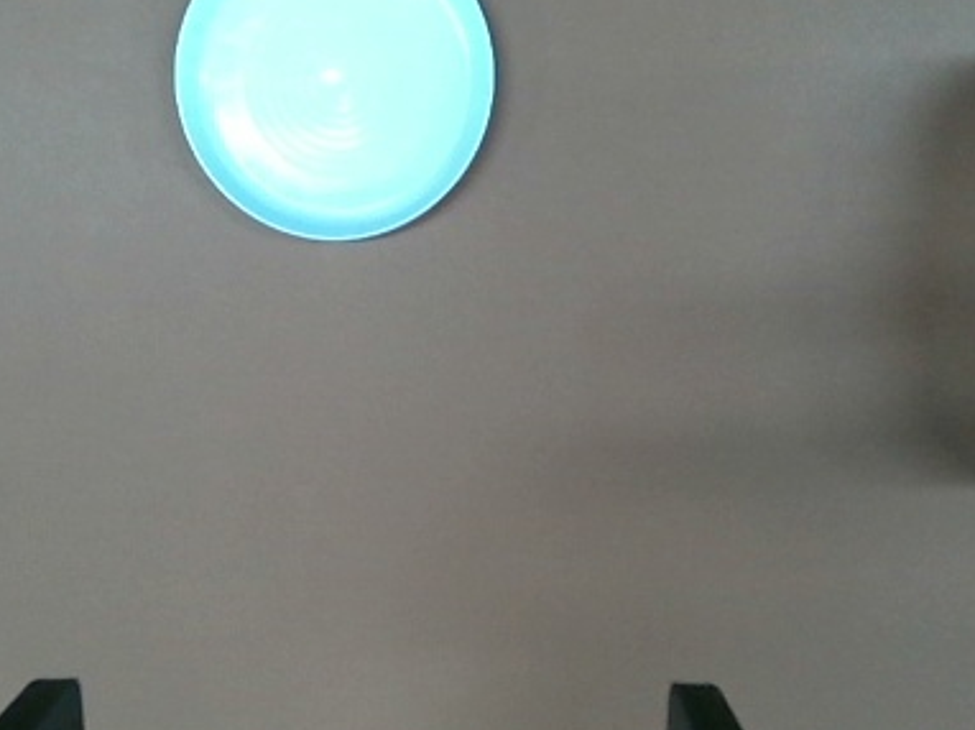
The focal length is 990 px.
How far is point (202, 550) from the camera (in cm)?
63.6
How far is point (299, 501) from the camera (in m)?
0.628
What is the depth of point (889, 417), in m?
0.604
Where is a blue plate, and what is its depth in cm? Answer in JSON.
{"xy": [335, 62], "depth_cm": 57.7}
